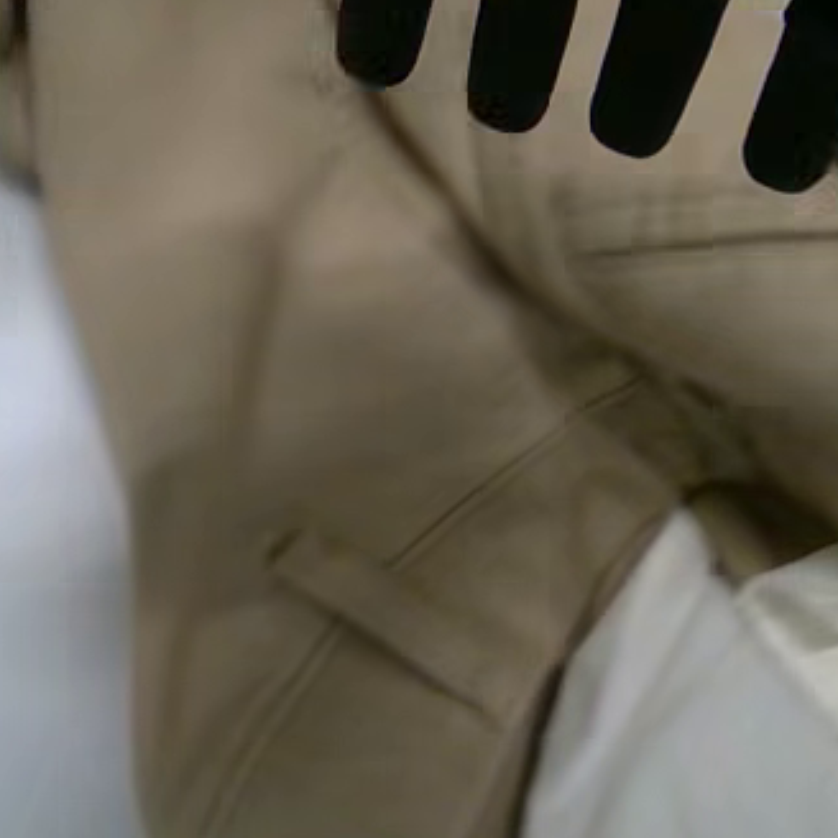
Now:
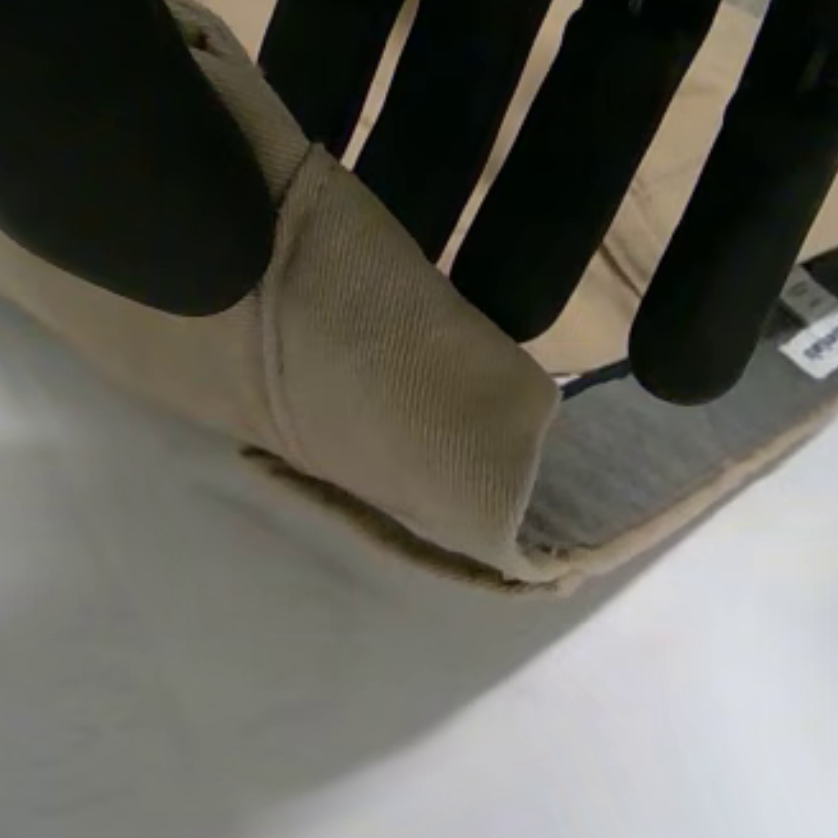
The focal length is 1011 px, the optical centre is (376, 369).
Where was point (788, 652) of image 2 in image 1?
out of view
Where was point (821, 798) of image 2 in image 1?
out of view
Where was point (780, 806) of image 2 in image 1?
out of view
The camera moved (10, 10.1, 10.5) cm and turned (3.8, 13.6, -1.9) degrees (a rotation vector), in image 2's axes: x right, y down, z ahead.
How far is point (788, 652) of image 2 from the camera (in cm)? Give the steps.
Same point in image 1: out of view, so can't triangulate
Depth by eye ~ 26.0 cm
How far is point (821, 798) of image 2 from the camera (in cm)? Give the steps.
Same point in image 1: out of view, so can't triangulate
Depth by eye ~ 22.9 cm
